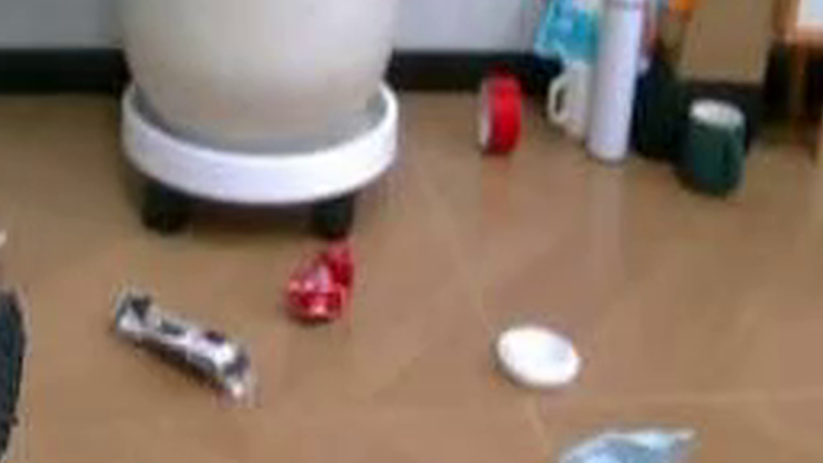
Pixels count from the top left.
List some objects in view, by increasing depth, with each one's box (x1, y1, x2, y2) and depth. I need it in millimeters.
1. silver candy wrapper: [113, 289, 254, 402], 1108 mm
2. white round lid: [495, 325, 582, 389], 1197 mm
3. red candy wrapper: [286, 244, 354, 325], 1238 mm
4. dark green cup: [675, 100, 746, 196], 1580 mm
5. red tape roll: [479, 74, 521, 154], 1645 mm

